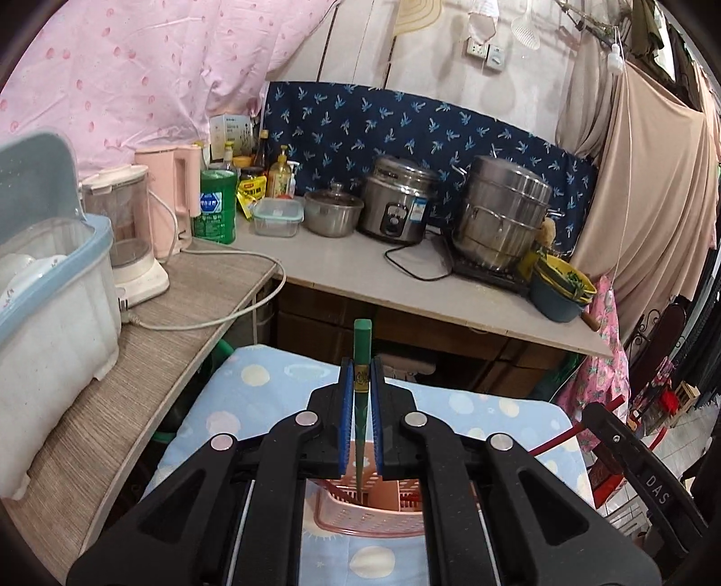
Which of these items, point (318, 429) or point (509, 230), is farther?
point (509, 230)

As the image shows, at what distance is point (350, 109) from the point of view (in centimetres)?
90.3

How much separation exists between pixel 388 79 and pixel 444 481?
4.136 ft

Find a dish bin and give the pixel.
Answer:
[50,289]

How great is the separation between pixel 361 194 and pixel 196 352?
28.25 inches

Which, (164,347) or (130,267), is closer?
(164,347)

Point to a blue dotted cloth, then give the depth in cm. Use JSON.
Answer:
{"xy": [271, 383], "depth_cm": 40.2}

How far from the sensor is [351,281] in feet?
2.118

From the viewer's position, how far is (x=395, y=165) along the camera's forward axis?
76.9cm

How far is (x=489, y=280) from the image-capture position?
0.782m

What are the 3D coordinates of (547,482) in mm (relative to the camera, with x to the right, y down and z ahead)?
(44, 45, 42)

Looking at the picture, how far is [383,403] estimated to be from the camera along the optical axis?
0.282ft

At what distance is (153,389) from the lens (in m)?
0.265

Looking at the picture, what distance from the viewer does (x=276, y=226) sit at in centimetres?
73.5

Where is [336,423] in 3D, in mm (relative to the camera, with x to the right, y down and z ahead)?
(-7, 39, 76)

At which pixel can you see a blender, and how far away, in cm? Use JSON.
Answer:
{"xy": [131, 235], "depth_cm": 40.2}

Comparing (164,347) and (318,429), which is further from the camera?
(164,347)

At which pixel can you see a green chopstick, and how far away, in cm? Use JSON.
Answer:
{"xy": [362, 347], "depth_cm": 11.3}

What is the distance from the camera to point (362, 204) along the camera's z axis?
837 millimetres

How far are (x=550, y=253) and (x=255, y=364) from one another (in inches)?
38.45

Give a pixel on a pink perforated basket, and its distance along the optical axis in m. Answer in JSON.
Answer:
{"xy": [361, 519], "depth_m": 0.185}

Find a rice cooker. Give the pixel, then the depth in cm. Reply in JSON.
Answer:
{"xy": [399, 205], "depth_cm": 80.3}

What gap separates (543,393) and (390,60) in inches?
58.83
